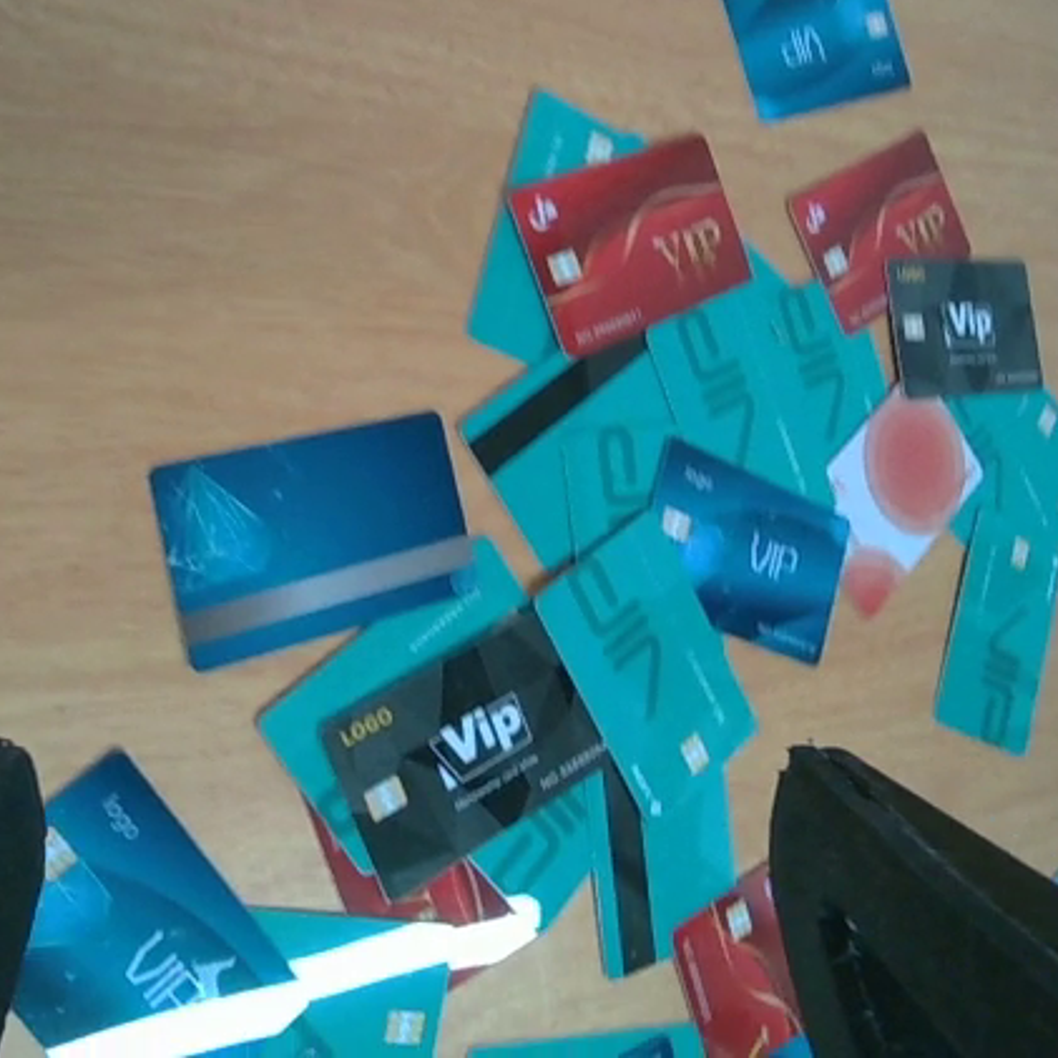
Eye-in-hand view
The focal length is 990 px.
Q1. In a mirror-image copy of the picture, is the teal card at (x=561, y=139) farther left than the blue VIP card at (x=310, y=536)?
A. yes B. no
A1. A

Q2. If a line-scan sensor read this frame column by column starting from the right edge, which would it capture first, the teal card at (x=561, y=139) or the blue VIP card at (x=310, y=536)?
A. the teal card B. the blue VIP card
A2. A

